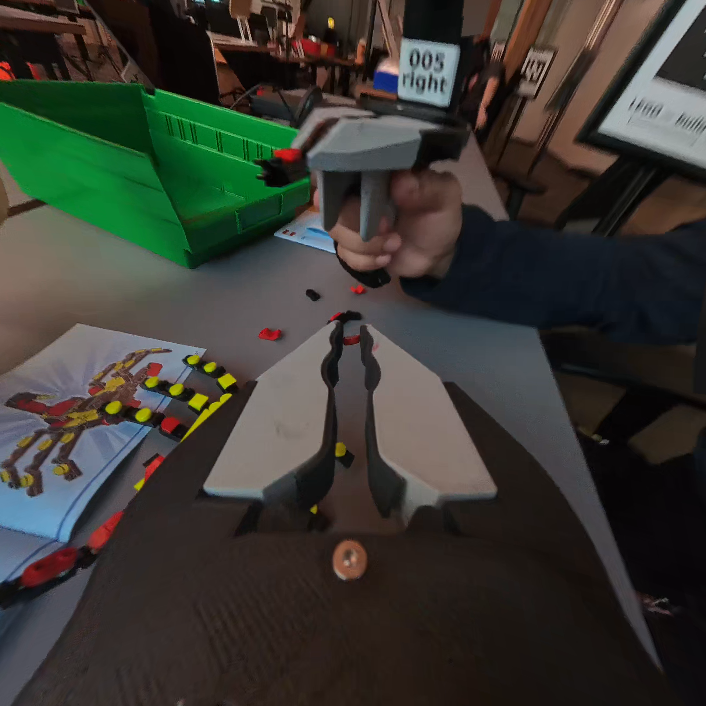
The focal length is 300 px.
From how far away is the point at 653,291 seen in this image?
28.6 centimetres

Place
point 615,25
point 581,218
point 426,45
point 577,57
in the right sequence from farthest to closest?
point 615,25, point 577,57, point 581,218, point 426,45

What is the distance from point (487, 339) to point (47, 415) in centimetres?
33.8

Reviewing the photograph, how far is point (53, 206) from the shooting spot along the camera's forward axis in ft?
1.132

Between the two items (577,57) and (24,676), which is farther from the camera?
(577,57)

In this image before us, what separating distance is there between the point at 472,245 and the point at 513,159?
514.3 cm

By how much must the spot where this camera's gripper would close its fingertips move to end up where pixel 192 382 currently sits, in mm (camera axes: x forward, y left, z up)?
(58, 114, -36)

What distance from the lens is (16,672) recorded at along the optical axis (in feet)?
0.364

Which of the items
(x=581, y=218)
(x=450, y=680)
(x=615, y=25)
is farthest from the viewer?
(x=615, y=25)

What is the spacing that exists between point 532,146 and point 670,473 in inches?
245.59

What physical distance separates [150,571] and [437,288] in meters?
0.273

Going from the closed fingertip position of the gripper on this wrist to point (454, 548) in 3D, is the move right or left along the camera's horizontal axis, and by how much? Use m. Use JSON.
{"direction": "right", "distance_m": 0.018}

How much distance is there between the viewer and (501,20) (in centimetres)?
433.9

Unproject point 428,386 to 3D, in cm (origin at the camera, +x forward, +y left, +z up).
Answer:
(9.3, -2.4, -1.0)

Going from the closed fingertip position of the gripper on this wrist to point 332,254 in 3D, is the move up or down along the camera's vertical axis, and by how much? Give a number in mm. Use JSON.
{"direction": "up", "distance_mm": 108}

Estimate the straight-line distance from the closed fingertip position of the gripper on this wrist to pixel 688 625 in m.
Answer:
0.315

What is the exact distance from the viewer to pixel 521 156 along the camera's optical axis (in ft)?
14.026

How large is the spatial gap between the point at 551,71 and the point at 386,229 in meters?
6.314

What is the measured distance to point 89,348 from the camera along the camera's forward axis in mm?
217

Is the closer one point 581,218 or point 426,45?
point 426,45

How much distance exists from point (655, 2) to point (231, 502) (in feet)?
21.020

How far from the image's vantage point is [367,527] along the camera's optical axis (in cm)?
16.1

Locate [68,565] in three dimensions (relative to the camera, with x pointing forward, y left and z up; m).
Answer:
(0.118, 0.114, -0.085)

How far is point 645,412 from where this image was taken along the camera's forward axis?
1.376ft

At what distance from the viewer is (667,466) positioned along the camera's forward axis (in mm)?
304

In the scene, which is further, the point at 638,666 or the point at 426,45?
the point at 426,45

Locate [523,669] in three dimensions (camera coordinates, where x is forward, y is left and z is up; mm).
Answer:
(39, -23, -42)
